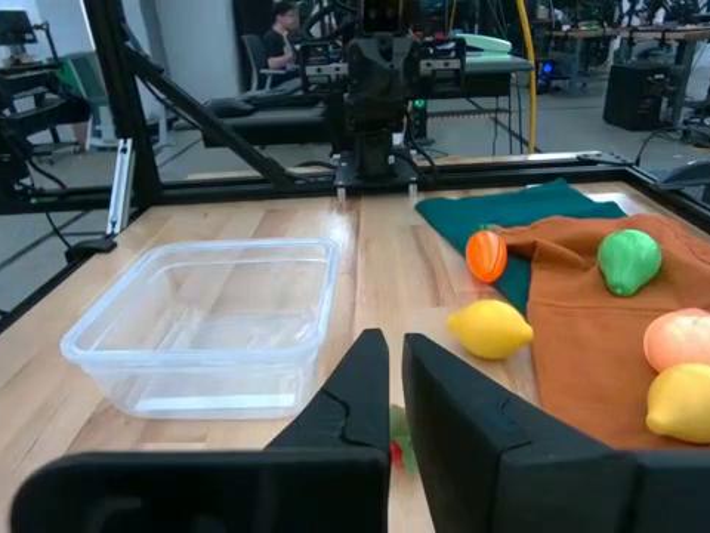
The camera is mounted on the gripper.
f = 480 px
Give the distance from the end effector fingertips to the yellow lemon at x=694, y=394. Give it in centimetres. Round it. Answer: 25 cm.
